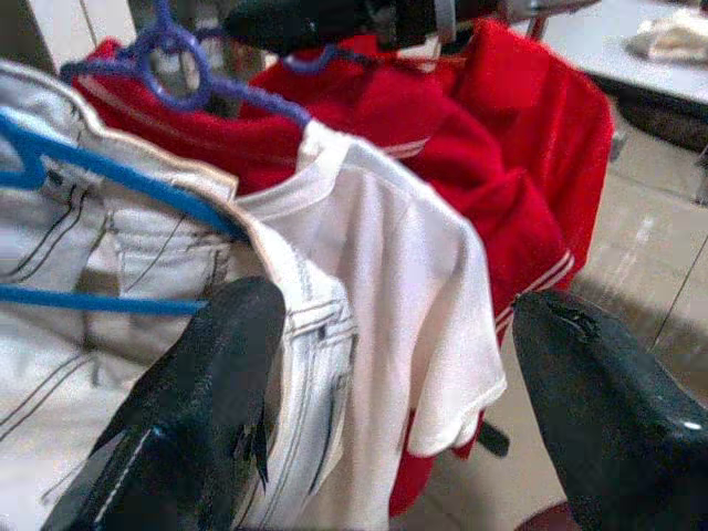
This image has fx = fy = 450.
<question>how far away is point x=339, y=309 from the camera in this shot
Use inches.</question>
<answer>9.0 in</answer>
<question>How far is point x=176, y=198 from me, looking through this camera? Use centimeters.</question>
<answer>19.9 cm</answer>
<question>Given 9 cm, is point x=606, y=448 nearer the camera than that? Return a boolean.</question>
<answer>True</answer>
